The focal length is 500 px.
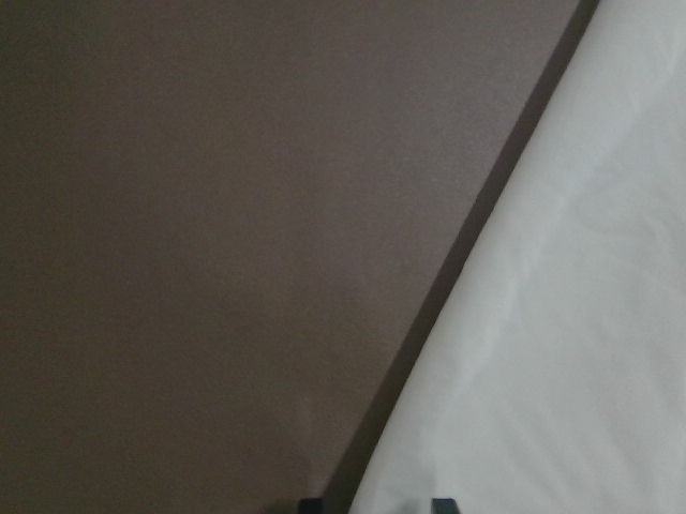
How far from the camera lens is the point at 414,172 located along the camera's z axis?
178 millimetres

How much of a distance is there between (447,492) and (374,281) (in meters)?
0.07

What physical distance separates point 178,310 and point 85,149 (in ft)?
0.17

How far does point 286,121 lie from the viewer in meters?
0.16

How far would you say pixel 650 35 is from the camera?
220mm

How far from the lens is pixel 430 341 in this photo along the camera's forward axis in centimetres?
17.4

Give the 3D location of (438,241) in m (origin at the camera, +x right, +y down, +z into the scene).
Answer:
(0.034, -0.007, 0.179)

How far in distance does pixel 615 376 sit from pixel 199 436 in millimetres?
152

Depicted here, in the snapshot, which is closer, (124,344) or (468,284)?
(124,344)

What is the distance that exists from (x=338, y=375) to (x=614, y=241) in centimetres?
12.4

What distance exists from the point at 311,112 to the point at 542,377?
12.5cm

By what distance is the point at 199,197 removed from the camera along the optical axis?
15.1 cm

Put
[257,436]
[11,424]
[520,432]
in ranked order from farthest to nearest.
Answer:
[520,432]
[257,436]
[11,424]

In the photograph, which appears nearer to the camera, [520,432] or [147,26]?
[147,26]

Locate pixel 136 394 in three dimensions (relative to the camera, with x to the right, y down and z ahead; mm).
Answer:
(-58, 38, 140)

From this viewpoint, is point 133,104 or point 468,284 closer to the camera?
point 133,104

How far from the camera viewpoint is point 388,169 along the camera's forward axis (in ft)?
0.57

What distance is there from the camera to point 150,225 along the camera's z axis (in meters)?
0.14

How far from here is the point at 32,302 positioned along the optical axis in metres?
0.13

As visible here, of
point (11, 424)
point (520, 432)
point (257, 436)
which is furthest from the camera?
point (520, 432)

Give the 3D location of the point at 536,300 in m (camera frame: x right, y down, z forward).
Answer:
(0.072, 0.015, 0.187)

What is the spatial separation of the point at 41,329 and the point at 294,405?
0.07 metres

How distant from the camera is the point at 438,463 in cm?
16.7
